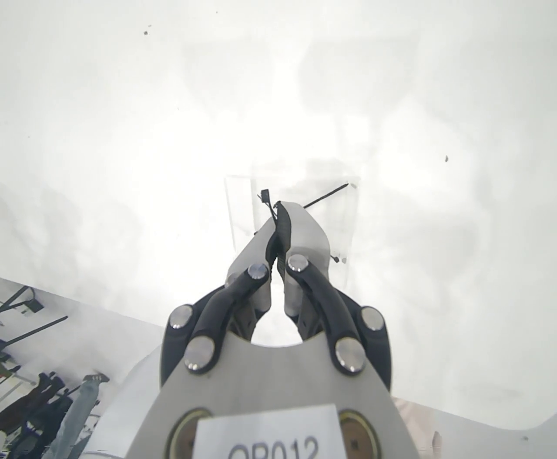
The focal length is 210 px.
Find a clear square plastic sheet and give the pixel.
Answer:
[237,204]

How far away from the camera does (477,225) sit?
0.489ft

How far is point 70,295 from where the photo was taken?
333 mm

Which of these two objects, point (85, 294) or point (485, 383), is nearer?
point (485, 383)

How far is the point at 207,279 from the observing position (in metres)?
0.242

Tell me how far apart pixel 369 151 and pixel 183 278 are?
253 millimetres

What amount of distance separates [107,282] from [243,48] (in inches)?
14.07

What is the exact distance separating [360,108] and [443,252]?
13.5 centimetres

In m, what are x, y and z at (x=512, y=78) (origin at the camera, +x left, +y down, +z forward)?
(-0.135, -0.083, 0.113)

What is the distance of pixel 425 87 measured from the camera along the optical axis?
4.90 inches

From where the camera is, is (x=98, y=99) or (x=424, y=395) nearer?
(x=98, y=99)

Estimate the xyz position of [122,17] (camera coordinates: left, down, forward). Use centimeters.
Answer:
(12.1, -15.4, 14.6)

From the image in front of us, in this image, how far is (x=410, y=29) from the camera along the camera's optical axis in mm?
115

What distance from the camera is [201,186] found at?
193 mm

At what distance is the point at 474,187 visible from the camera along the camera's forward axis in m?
0.139

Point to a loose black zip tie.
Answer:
(336, 191)

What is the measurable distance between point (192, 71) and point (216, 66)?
0.82 inches

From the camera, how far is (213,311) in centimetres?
6.7

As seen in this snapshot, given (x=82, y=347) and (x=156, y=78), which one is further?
(x=82, y=347)
